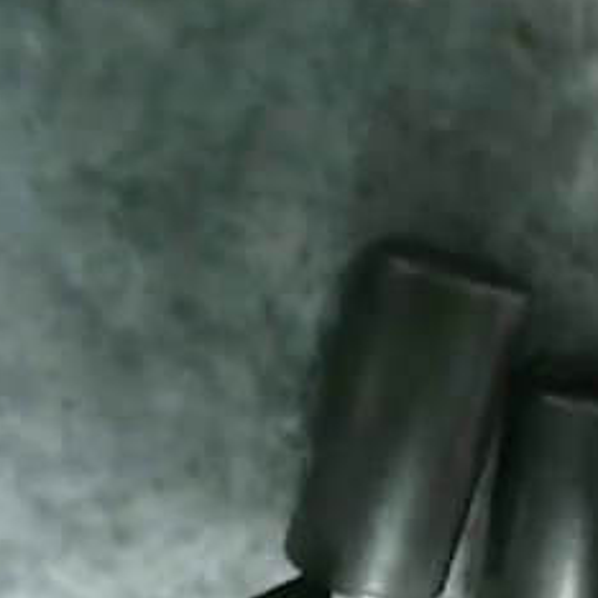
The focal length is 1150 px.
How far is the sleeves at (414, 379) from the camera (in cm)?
11.1
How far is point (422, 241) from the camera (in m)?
0.12
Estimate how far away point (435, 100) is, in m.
0.12
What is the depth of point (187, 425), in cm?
12.7
